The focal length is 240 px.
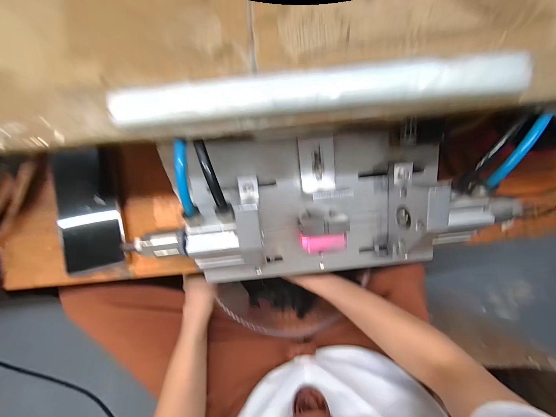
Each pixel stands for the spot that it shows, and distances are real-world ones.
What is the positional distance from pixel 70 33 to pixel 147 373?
451 millimetres

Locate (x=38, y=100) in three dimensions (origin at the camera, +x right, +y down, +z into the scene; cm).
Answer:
(-18.1, -8.1, 17.8)

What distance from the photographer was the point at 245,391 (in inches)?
14.46

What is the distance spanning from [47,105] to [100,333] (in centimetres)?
32.6

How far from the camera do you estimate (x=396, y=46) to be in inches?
6.96

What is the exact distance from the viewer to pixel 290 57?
17.9 centimetres

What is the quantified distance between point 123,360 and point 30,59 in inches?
15.63

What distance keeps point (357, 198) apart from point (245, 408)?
1.119ft

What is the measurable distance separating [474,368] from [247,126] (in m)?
0.357

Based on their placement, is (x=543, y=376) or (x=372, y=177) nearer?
(x=372, y=177)

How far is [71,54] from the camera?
0.182 m

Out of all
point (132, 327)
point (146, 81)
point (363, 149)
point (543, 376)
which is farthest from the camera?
point (543, 376)

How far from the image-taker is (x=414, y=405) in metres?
0.316

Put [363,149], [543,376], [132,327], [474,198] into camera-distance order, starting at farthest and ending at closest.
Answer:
[543,376]
[132,327]
[363,149]
[474,198]

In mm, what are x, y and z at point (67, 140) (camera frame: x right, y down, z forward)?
(-158, -51, 177)

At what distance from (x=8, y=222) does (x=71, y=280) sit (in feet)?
0.365

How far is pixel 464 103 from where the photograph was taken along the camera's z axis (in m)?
0.172

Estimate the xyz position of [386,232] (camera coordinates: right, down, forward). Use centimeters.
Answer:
(12.8, 2.9, 27.8)

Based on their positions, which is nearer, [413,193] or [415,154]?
[413,193]

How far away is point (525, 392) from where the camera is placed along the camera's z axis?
59.3 cm

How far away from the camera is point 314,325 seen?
488 millimetres

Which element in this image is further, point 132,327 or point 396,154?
point 132,327

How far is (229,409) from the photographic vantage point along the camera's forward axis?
35.7cm
